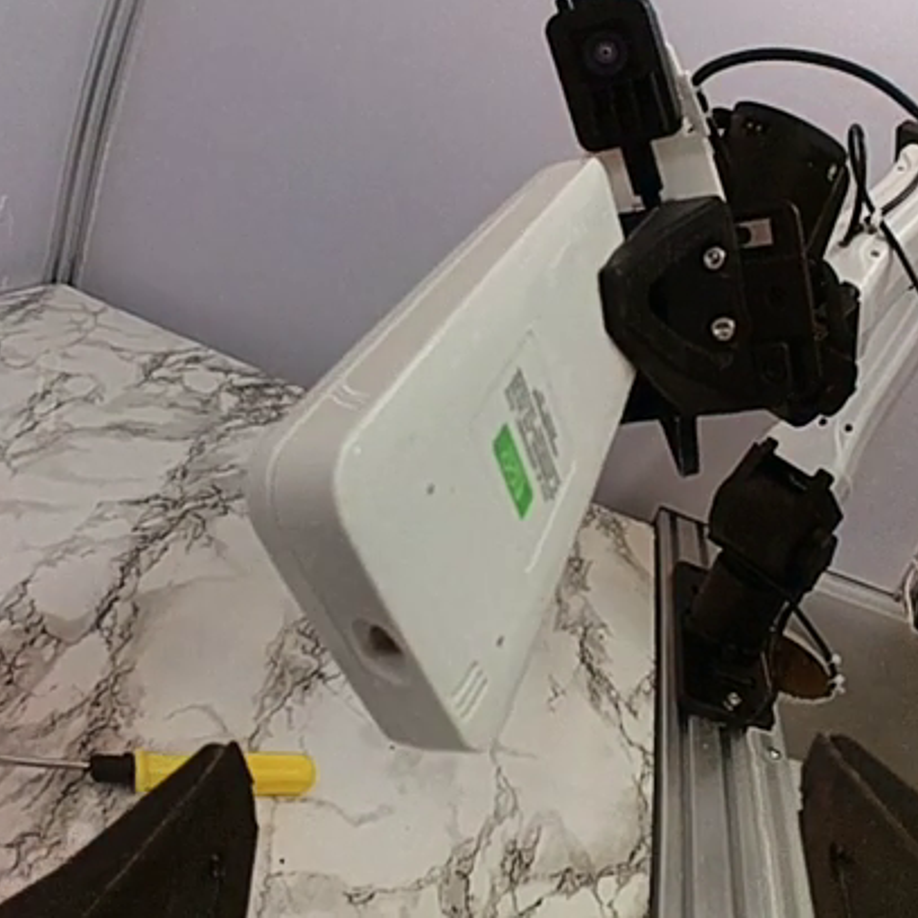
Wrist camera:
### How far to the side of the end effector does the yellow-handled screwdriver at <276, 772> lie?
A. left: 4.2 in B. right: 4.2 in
A. left: 4.2 in

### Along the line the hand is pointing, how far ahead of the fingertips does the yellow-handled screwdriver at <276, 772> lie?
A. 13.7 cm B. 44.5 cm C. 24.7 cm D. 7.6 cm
A. 13.7 cm

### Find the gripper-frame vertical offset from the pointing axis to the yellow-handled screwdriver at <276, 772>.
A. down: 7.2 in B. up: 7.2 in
A. down: 7.2 in

